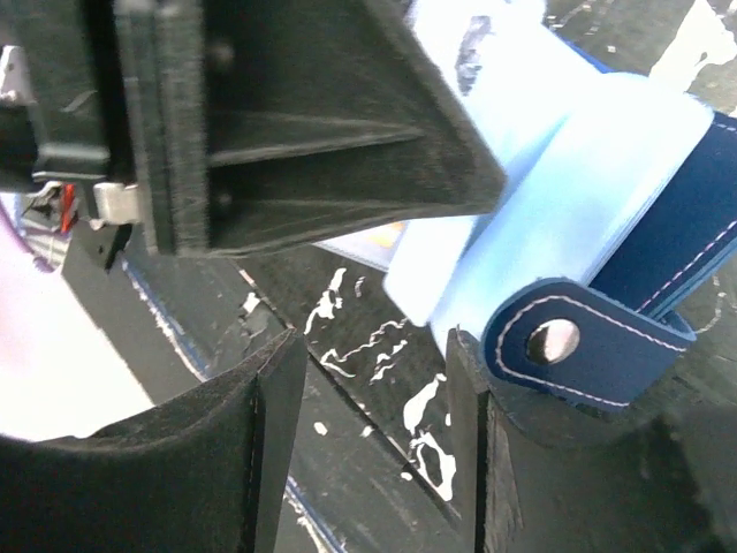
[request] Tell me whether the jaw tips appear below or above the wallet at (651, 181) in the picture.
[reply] below
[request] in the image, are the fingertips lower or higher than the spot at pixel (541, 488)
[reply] higher
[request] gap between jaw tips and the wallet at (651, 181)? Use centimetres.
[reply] 8.5
